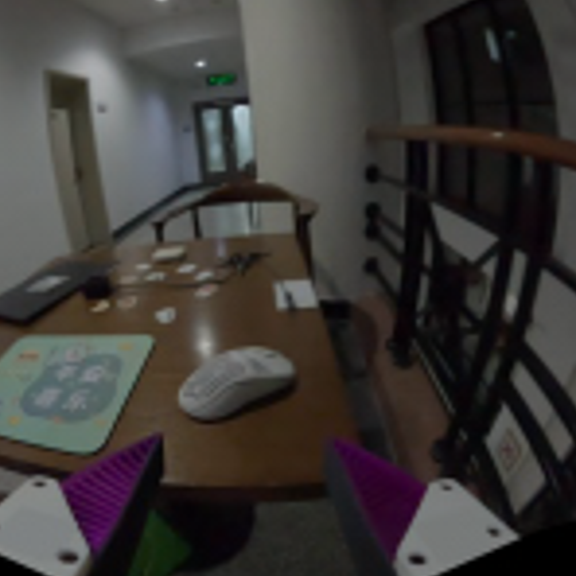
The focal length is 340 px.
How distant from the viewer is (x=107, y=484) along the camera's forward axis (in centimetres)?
8.5

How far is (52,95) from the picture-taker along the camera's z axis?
259.1cm

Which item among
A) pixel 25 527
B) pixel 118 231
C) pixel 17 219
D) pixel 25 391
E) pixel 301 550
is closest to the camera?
pixel 25 527

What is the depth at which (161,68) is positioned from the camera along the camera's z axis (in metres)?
4.814

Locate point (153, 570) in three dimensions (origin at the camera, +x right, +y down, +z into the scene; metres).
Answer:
(-0.316, 0.715, 0.586)

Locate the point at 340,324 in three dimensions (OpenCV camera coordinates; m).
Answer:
(0.288, 0.195, 1.828)

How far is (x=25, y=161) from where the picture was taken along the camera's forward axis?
2029 mm

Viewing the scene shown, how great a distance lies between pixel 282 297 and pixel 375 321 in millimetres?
1232

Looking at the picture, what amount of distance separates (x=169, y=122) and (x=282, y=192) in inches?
235.33

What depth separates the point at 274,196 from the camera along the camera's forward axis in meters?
1.527

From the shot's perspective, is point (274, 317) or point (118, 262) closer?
point (274, 317)

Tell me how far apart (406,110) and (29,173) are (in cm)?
576.1

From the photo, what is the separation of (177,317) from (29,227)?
262.4cm

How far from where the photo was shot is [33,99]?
1.946m

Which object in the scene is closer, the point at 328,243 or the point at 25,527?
the point at 25,527

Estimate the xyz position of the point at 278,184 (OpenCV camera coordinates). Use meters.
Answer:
(-0.042, -0.569, 1.822)

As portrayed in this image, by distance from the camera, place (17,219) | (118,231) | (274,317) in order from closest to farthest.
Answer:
(274,317) → (17,219) → (118,231)

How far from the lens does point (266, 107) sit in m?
1.675

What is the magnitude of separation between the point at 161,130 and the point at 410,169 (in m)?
5.901

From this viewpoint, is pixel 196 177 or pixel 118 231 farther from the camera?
pixel 196 177

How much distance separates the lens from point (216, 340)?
441 mm

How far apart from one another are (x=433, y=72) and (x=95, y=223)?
6237mm

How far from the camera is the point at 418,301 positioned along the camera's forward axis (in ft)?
4.183
